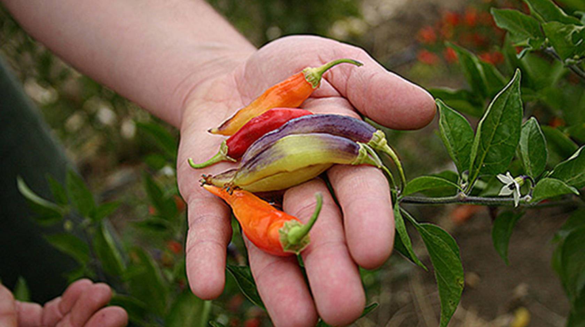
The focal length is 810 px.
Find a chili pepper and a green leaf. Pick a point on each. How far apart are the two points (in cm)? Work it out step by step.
Chili pepper: pixel (299, 159), depth ≈ 30.1 cm
Green leaf: pixel (497, 132), depth ≈ 29.0 cm
Difference in the image plane ≈ 7.2 cm
Depth difference = 30.1 - 29.0 = 1.1 cm
Straight-line distance = √(difference in the image plane² + depth difference²) = √(7.2² + 1.1²) = 7.3 cm
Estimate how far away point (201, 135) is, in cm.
36.0
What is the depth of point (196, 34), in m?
0.43
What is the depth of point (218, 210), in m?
0.31
